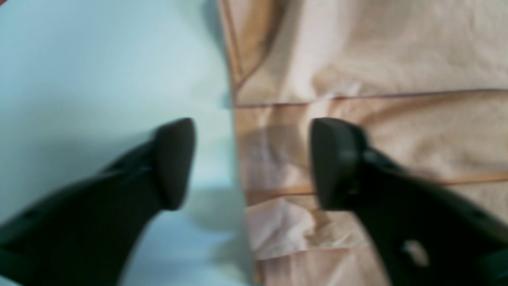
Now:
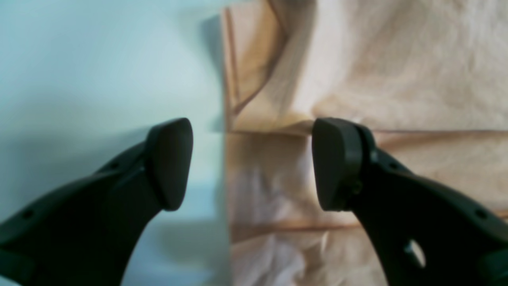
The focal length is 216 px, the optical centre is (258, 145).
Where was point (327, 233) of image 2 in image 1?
hidden
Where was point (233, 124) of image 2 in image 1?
[239, 100]
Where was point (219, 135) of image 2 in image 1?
[227, 111]
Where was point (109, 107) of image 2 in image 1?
[130, 95]
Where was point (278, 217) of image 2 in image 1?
[287, 181]
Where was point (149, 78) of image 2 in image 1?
[161, 64]
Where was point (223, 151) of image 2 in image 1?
[232, 125]
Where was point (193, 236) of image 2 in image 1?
[213, 202]
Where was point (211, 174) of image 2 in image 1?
[224, 146]
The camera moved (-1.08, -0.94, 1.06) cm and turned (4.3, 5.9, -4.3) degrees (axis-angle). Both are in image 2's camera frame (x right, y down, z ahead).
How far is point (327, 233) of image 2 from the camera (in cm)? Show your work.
Same point in image 1: hidden, so can't triangulate
Depth ≈ 13.5 cm
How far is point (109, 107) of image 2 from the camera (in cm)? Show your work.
Same point in image 1: (130, 95)
Lens distortion: small
Corrected for the turn = (130, 95) rotated by (-4.3, -5.9, 4.3) degrees = (104, 98)
Disparity in y = 98 - 107 = -9 px, too small to triangulate
Depth ≈ 15.9 cm
